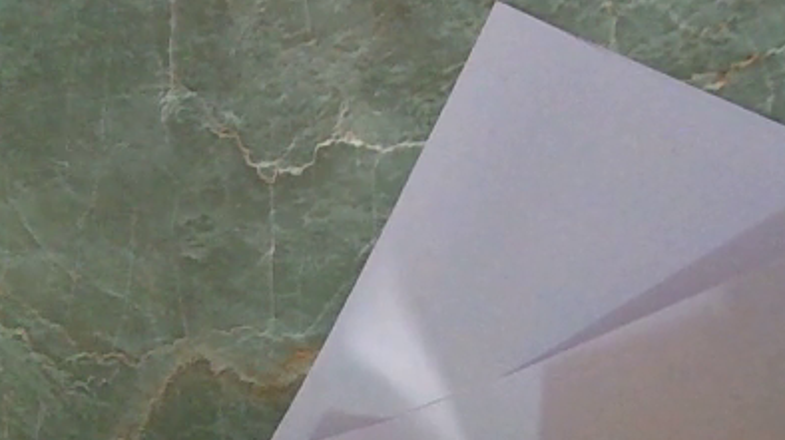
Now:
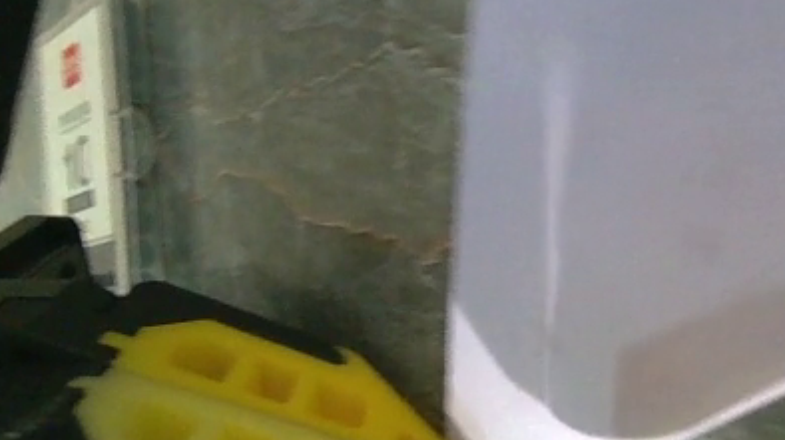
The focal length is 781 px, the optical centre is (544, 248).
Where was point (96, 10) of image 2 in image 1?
out of view
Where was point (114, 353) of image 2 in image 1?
out of view
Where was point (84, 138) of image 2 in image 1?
out of view
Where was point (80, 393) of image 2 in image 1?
out of view
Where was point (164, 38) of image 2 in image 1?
out of view
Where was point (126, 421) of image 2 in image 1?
out of view
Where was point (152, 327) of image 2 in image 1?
out of view
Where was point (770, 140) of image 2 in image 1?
out of view
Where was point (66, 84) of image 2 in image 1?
out of view
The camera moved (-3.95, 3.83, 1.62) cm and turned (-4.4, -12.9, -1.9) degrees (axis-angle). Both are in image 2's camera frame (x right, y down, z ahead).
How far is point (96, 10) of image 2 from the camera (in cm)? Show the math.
Match in image 1: out of view, so can't triangulate
Depth: about 21.7 cm
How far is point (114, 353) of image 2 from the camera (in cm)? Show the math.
Match in image 1: out of view, so can't triangulate
Depth: about 12.2 cm
